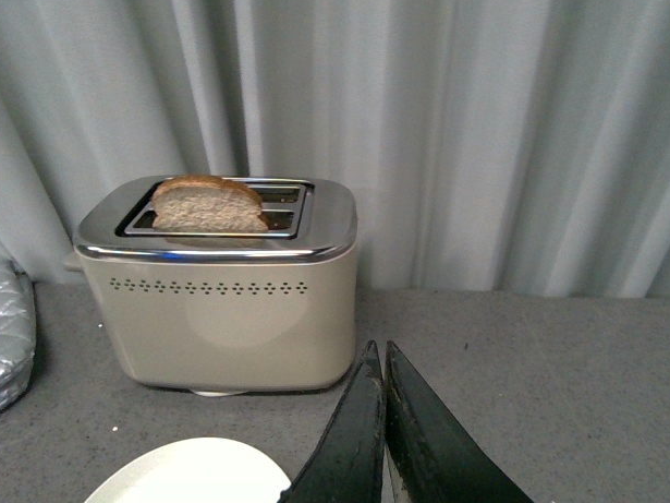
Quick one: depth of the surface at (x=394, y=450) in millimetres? Approximately 81 mm.
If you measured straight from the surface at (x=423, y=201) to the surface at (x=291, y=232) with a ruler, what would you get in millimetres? That's roughly 269 mm.
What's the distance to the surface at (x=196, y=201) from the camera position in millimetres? Estimated at 363 mm.
